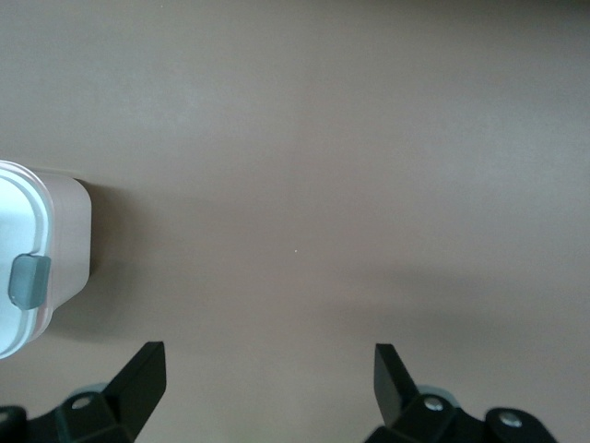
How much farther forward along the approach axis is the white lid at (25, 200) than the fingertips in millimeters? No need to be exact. Around 263 mm.
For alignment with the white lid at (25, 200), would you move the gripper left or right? Left.
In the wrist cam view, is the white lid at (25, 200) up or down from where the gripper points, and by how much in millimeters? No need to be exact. Up 56 mm.
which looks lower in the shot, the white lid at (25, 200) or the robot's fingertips The robot's fingertips.
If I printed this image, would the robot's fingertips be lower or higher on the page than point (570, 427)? Higher.
